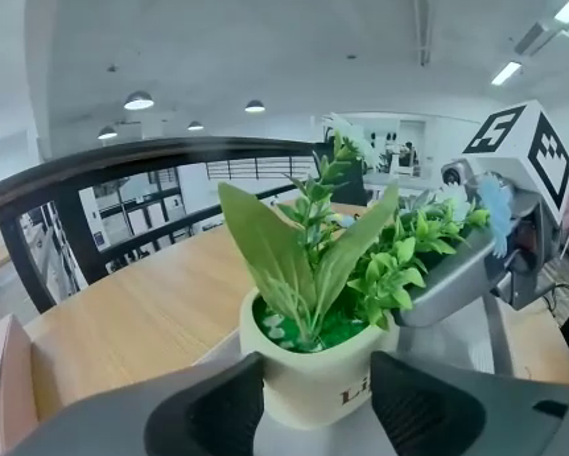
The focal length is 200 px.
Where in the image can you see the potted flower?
[313, 382]

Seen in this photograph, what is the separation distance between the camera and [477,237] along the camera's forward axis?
8.6 cm

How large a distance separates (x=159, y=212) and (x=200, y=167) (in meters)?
2.295

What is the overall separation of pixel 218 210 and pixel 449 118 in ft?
19.907

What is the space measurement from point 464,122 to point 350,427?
635.5cm

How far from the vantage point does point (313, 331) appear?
9.4 centimetres

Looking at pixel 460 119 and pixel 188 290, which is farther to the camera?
pixel 460 119

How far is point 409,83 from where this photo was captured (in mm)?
4000

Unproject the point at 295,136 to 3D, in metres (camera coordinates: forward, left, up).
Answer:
(6.244, -0.287, 2.924)

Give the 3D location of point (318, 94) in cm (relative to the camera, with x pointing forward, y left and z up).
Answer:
(515.2, -85.3, 377.8)

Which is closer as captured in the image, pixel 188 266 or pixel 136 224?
pixel 188 266

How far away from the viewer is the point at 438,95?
3763mm

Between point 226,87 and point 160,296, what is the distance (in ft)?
23.004

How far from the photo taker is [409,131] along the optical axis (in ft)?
16.381

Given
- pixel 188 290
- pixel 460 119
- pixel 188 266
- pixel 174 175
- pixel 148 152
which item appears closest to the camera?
pixel 188 290

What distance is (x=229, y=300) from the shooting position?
0.892ft

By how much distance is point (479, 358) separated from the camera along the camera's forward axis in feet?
0.380

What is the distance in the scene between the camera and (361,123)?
6114mm
